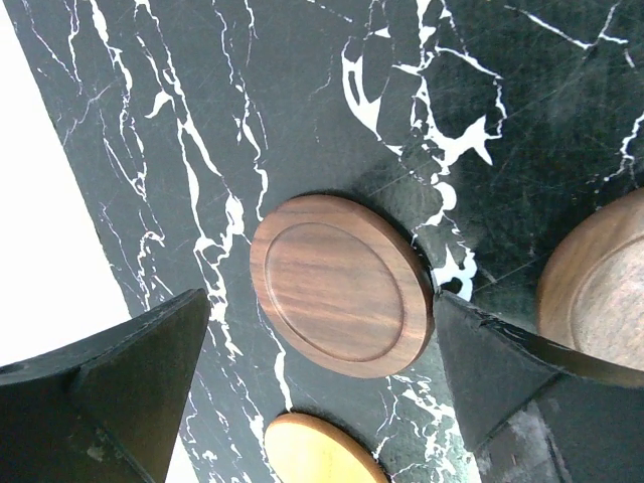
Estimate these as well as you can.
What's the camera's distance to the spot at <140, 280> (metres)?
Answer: It's 0.270 metres away.
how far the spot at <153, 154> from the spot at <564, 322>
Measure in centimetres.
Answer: Looks like 19.8 centimetres.
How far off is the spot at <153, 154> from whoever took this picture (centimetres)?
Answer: Looks like 20.5 centimetres.
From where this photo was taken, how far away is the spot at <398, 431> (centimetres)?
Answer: 19.6 centimetres, roughly.
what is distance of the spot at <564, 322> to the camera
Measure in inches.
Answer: That's 4.8 inches.
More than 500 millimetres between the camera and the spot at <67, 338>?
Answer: nope
